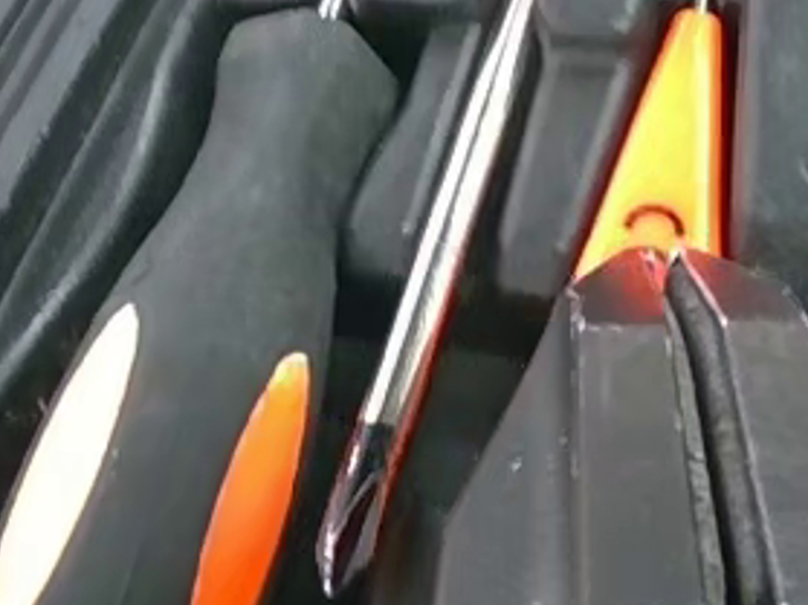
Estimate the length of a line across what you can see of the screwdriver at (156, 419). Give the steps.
Actual size ≈ 2.2 cm
Endpoints: (62, 388), (298, 467)
Size in pixels = √((298 − 62)² + (467 − 388)²) = 249 px
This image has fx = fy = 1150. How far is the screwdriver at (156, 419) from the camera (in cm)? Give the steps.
Depth = focal length × actual size / size in pixels = 1150 × 2.2 / 249 = 10.2 cm
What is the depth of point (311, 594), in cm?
10.3
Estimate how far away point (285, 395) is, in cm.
10.6
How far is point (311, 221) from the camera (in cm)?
11.4
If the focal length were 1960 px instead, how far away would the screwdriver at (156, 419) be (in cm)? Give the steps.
Depth = focal length × actual size / size in pixels = 1960 × 2.2 / 249 = 17.3 cm
